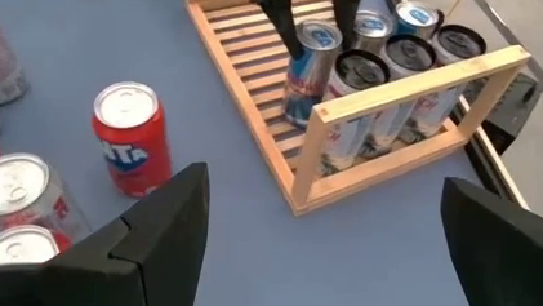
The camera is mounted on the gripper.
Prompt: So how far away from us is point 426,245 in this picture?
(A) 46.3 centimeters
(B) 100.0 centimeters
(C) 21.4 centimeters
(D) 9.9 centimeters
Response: A

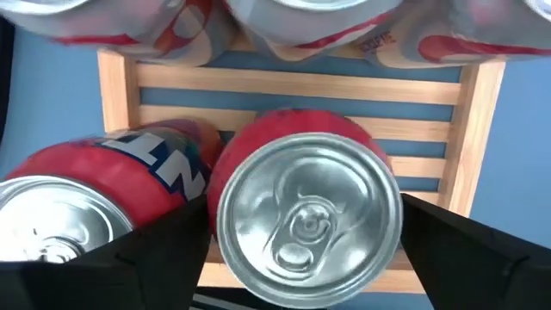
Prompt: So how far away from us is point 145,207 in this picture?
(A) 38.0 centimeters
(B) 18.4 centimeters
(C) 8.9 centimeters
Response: C

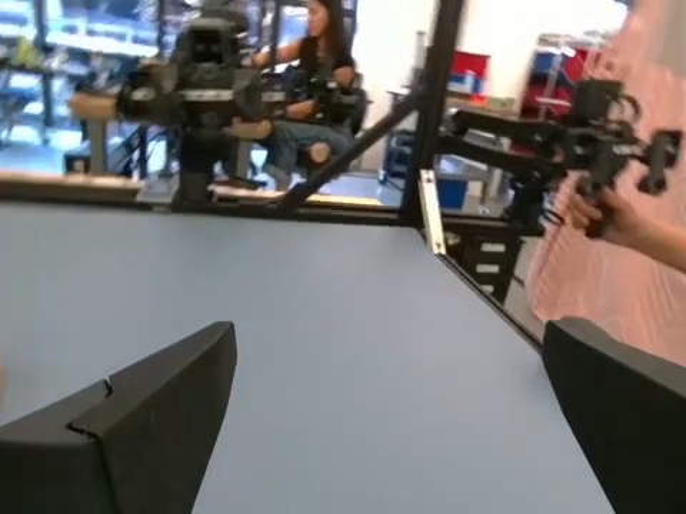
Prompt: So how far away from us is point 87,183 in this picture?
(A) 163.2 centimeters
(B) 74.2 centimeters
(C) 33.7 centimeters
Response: B

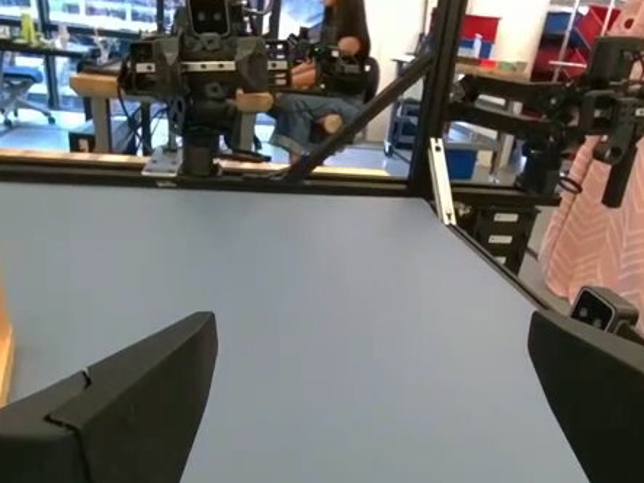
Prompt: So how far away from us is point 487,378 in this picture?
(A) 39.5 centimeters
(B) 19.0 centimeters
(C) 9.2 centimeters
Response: A

